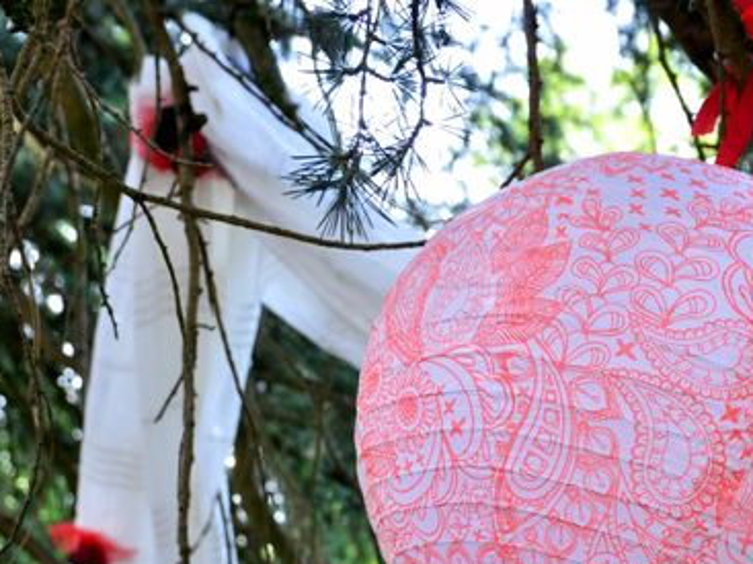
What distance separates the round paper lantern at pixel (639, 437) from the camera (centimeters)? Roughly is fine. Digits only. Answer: 160
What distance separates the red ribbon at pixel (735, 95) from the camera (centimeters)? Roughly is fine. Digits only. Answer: 196
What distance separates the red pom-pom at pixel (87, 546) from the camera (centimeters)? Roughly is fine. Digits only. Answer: 251
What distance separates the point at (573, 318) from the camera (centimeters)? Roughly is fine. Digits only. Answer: 162
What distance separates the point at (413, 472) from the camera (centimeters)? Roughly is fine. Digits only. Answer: 167
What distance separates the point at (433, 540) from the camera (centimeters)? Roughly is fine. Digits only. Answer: 167
